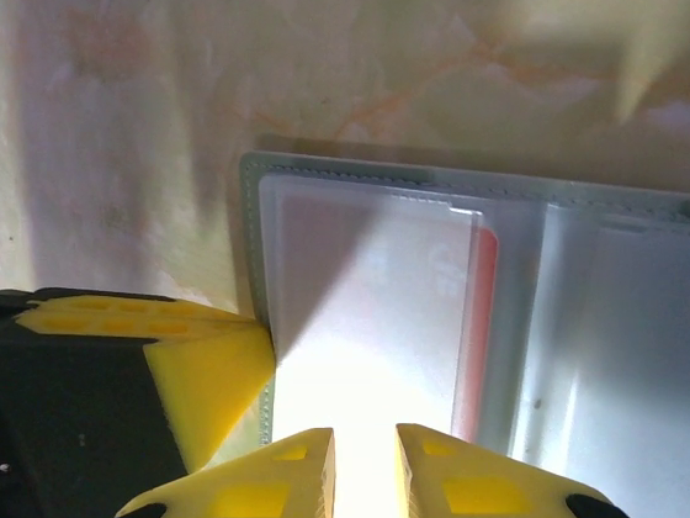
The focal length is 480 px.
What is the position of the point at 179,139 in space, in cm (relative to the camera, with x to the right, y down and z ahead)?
(-5.5, -3.9, 16.0)

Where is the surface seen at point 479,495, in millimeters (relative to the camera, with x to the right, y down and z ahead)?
(20, 35, 71)

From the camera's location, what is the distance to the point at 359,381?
11.5 cm

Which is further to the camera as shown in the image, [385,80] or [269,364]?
[269,364]

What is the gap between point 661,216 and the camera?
7.4cm

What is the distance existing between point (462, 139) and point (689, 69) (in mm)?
38

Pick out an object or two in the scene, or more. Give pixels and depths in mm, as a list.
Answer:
- red-orange credit card [486, 297]: 88 mm

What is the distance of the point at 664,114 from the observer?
73 mm

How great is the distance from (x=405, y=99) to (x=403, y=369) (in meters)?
0.058

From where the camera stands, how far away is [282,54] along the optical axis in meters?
0.122

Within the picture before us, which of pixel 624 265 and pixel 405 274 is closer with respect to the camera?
pixel 624 265

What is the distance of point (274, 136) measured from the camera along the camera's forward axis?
13.0 cm

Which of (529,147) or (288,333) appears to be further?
(288,333)

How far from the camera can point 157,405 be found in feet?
0.367

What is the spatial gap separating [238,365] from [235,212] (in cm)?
4.7

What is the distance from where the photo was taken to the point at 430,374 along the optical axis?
0.329 ft

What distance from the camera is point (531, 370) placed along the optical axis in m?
0.088
